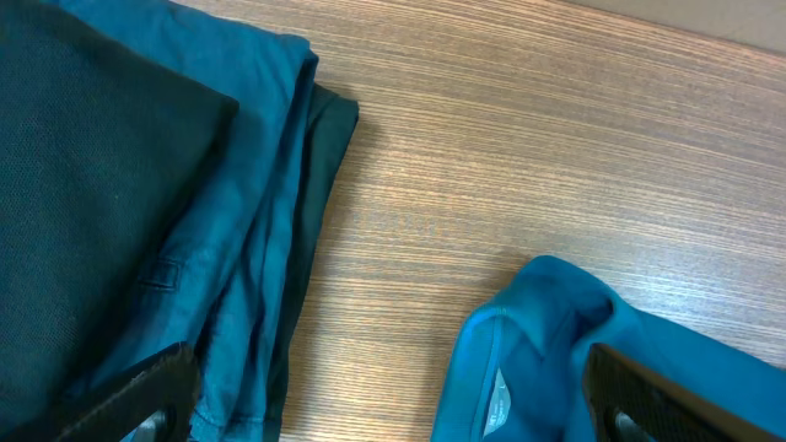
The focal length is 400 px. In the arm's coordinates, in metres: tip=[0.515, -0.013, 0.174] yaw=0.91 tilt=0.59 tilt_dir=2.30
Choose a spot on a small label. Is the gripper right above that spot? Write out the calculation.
Small label: at (500, 394)
Spot straight below the gripper: (359, 302)
Offset right in the picture ≈ 0.094 m
Offset up in the picture ≈ -0.060 m
Picture right, in the arm's axes = (cos(yaw), sin(yaw)) = (cos(0.91), sin(0.91)) = (0.614, 0.790)
Picture up, in the arm's axes = (-sin(yaw), cos(yaw)) = (-0.790, 0.614)
Move = offset right · picture right + offset up · picture up = 0.094 · (0.614, 0.790) + (-0.060) · (-0.790, 0.614) = (0.105, 0.037) m
New position = tip + move = (0.515, -0.013) + (0.105, 0.037) = (0.620, 0.024) m
Distance to move = √(0.105² + 0.037²) = 0.111 m
Lined up (within 0.02 m)? 0.111 ≥ 0.02, so no
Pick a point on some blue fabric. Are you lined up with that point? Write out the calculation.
Blue fabric: at (558, 312)
Spot straight below the gripper: (359, 302)
Offset right in the picture ≈ 0.128 m
Offset up in the picture ≈ -0.004 m
Picture right, in the arm's axes = (cos(yaw), sin(yaw)) = (cos(0.91), sin(0.91)) = (0.614, 0.790)
Picture up, in the arm's axes = (-sin(yaw), cos(yaw)) = (-0.790, 0.614)
Move = offset right · picture right + offset up · picture up = 0.128 · (0.614, 0.790) + (-0.004) · (-0.790, 0.614) = (0.082, 0.099) m
New position = tip + move = (0.515, -0.013) + (0.082, 0.099) = (0.597, 0.086) m
Distance to move = √(0.082² + 0.099²) = 0.129 m
Lined up (within 0.02 m)? 0.129 ≥ 0.02, so no
